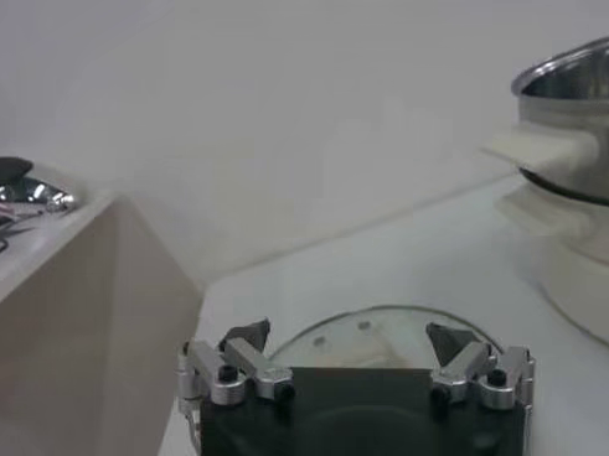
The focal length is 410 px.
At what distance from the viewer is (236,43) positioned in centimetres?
58.2

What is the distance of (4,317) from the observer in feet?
2.453

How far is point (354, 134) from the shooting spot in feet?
2.096

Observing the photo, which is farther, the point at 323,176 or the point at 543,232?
the point at 323,176

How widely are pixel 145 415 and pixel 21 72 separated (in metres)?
0.650

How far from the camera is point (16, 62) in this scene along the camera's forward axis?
584 mm

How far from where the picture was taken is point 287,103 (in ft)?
2.027

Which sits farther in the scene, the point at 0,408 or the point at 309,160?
the point at 0,408

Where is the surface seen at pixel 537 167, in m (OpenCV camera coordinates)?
(0.157, -0.041, 0.263)

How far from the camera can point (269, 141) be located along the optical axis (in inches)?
25.22

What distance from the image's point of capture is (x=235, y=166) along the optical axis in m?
0.655

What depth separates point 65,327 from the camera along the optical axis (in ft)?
2.499

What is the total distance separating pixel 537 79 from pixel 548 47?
29.5 centimetres

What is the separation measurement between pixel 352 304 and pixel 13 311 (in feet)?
2.003

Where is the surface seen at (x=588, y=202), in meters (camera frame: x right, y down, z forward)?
(0.203, -0.018, 0.275)

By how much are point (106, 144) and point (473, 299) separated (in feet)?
1.843

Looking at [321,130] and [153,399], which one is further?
[153,399]

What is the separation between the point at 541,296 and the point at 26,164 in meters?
0.685

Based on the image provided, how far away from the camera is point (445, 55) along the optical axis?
1.950 feet

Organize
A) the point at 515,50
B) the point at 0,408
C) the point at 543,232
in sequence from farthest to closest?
1. the point at 0,408
2. the point at 515,50
3. the point at 543,232

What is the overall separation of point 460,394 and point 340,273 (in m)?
0.453

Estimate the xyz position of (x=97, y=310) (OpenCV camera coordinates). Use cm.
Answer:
(-36.6, 14.6, 75.0)

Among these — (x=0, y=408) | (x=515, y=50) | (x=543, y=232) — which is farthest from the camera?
(x=0, y=408)
